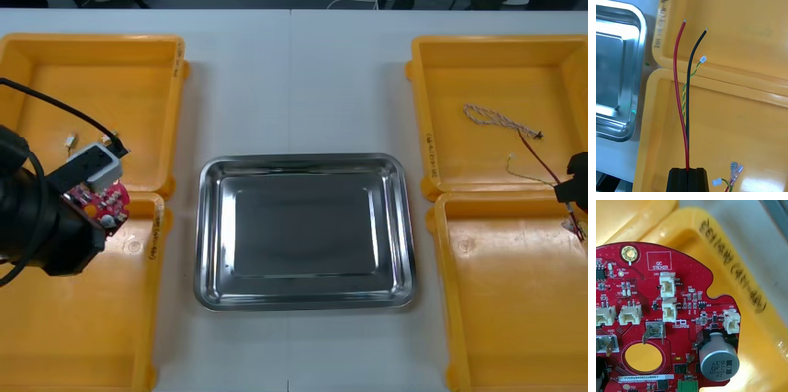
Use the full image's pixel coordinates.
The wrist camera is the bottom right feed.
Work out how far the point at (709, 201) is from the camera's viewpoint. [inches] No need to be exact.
Approx. 8 inches
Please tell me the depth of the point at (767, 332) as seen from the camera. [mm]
Approx. 177 millimetres
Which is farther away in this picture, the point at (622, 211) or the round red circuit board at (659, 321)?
The point at (622, 211)
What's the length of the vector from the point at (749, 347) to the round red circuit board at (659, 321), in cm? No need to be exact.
Approx. 19 centimetres
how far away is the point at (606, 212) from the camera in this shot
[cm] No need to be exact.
Approx. 22 centimetres
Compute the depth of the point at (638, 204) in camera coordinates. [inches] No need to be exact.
Approx. 8 inches
